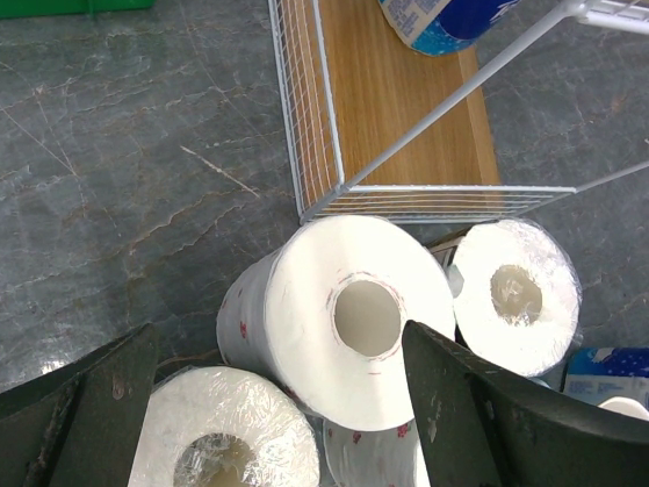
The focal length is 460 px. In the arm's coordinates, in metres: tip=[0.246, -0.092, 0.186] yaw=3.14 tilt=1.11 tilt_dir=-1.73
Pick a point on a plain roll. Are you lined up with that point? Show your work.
Plain roll: pixel (312, 319)
Going straight down, the gripper lands at: (204, 351)
Offset right in the picture ≈ 0.036 m
Offset up in the picture ≈ 0.011 m
Picture right, in the arm's axes = (cos(yaw), sin(yaw)) = (cos(3.14), sin(3.14)) = (-1.000, 0.002)
Picture up, in the arm's axes = (-sin(yaw), cos(yaw)) = (-0.002, -1.000)
Move = offset right × picture right + offset up × picture up = 0.036 × (-1.000, 0.002) + 0.011 × (-0.002, -1.000) = (-0.036, -0.011) m
Goal = tip + move = (0.246, -0.092) + (-0.036, -0.011) = (0.210, -0.103) m
Length of the move = √((-0.036)² + (-0.011)²) = 0.038 m
Lined up (within 0.02 m)? 0.038 ≥ 0.02, so no
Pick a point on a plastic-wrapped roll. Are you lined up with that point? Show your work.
Plastic-wrapped roll: pixel (513, 279)
Going straight down, the gripper lands at: (204, 351)
Offset right in the picture ≈ 0.176 m
Offset up in the picture ≈ 0.041 m
Picture right, in the arm's axes = (cos(yaw), sin(yaw)) = (cos(3.14), sin(3.14)) = (-1.000, 0.002)
Picture up, in the arm's axes = (-sin(yaw), cos(yaw)) = (-0.002, -1.000)
Move = offset right × picture right + offset up × picture up = 0.176 × (-1.000, 0.002) + 0.041 × (-0.002, -1.000) = (-0.176, -0.041) m
Goal = tip + move = (0.246, -0.092) + (-0.176, -0.041) = (0.070, -0.133) m
Length of the move = √((-0.176)² + (-0.041)²) = 0.181 m
Lined up (within 0.02 m)? 0.181 ≥ 0.02, so no
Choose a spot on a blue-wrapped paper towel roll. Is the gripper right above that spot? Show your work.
Blue-wrapped paper towel roll: pixel (438, 23)
Going straight down, the gripper lands at: (204, 351)
Offset right in the picture ≈ 0.174 m
Offset up in the picture ≈ 0.261 m
Picture right, in the arm's axes = (cos(yaw), sin(yaw)) = (cos(3.14), sin(3.14)) = (-1.000, 0.002)
Picture up, in the arm's axes = (-sin(yaw), cos(yaw)) = (-0.002, -1.000)
Move = offset right × picture right + offset up × picture up = 0.174 × (-1.000, 0.002) + 0.261 × (-0.002, -1.000) = (-0.175, -0.261) m
Goal = tip + move = (0.246, -0.092) + (-0.175, -0.261) = (0.071, -0.353) m
Length of the move = √((-0.175)² + (-0.261)²) = 0.314 m
Lined up (within 0.02 m)? 0.314 ≥ 0.02, so no
